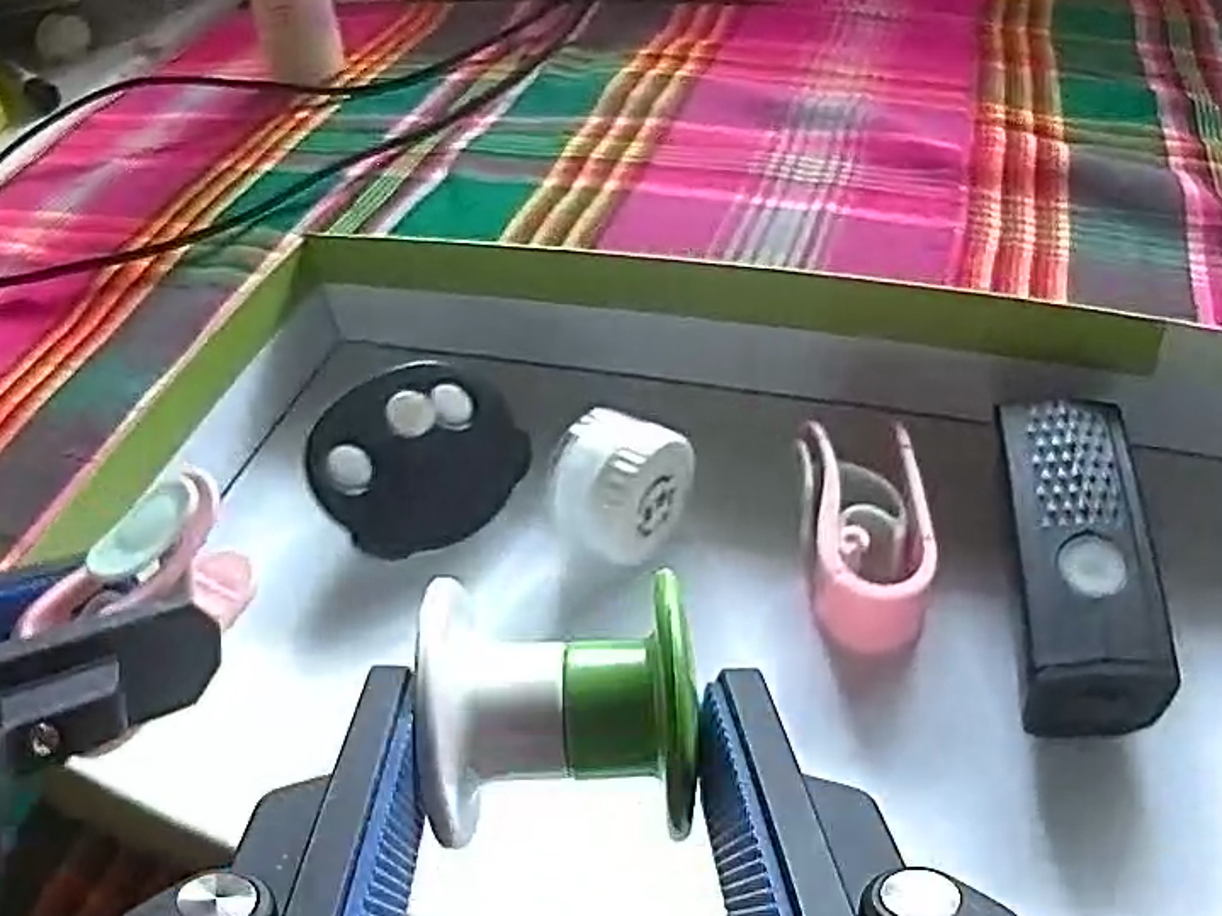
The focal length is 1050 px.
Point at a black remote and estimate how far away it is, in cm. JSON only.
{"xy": [1093, 634], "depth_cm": 15.1}
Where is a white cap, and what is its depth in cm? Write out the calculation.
Pixel: (622, 473)
Opposite edges: (593, 553), (642, 421)
Span in pixels = sqrt((642 - 593)^2 + (553 - 421)^2) = 141 px
True span ≈ 2.6 cm
Depth = focal length * true span / span in pixels = 1050 * 2.6 / 141 = 19.4 cm
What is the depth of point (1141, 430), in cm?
19.8
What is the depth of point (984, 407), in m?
0.211
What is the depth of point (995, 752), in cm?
16.3
